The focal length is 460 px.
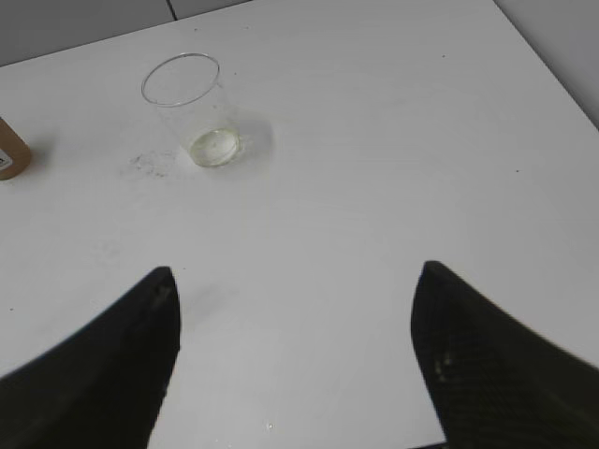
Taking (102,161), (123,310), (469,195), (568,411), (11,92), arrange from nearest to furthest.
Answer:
(568,411) < (123,310) < (469,195) < (102,161) < (11,92)

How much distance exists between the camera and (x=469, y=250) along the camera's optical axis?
1.198 ft

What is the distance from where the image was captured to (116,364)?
8.0cm

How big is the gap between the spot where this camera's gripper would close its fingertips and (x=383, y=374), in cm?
22.6

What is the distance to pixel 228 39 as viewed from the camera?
592mm

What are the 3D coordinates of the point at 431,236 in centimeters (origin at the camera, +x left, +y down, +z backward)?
(-10.7, 2.4, -37.8)

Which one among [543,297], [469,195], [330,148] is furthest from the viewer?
[330,148]

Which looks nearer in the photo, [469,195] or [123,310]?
[123,310]

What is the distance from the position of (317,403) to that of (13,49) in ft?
2.046

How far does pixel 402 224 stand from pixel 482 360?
30.8cm

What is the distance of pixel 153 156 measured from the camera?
490 millimetres

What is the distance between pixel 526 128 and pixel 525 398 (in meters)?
0.407

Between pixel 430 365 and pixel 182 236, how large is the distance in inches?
13.45

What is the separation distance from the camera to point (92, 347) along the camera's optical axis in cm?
8.0

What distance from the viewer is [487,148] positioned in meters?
0.421

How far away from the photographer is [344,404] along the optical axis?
31.3 centimetres

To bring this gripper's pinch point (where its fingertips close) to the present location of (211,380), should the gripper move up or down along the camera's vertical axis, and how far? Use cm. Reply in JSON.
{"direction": "down", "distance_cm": 10.1}

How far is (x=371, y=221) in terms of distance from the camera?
396 millimetres

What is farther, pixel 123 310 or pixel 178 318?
pixel 178 318

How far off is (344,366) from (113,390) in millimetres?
269

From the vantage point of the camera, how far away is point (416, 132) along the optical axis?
1.466ft

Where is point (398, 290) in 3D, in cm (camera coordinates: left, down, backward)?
(-7.5, 6.4, -35.5)

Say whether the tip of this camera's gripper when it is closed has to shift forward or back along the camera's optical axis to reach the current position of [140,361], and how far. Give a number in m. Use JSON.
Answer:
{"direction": "back", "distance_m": 0.028}

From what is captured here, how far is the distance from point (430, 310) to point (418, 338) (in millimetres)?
12

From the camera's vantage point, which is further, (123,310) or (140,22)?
(140,22)

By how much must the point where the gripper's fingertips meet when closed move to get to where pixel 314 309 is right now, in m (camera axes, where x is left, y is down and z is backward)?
(-0.011, 0.054, -0.236)

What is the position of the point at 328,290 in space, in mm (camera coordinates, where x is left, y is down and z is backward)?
(-21, 66, -365)
